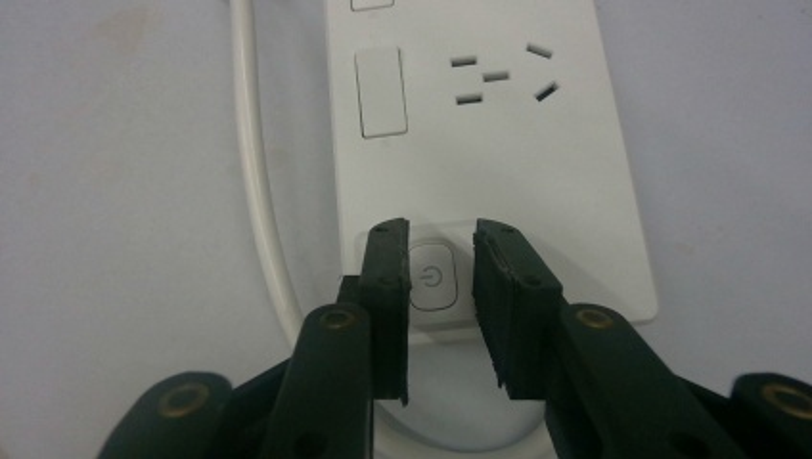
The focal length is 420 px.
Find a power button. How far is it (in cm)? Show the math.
Position in the image: (431, 272)
Endpoints: (433, 243), (433, 308)
Span in pixels = 308 - 243 = 65 px
True span ≈ 1.8 cm
Distance from the camera = focal length · true span / span in pixels = 420 · 1.8 / 65 = 11.6 cm
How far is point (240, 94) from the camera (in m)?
0.125
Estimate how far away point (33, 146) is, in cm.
16.3
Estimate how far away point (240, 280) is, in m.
0.147
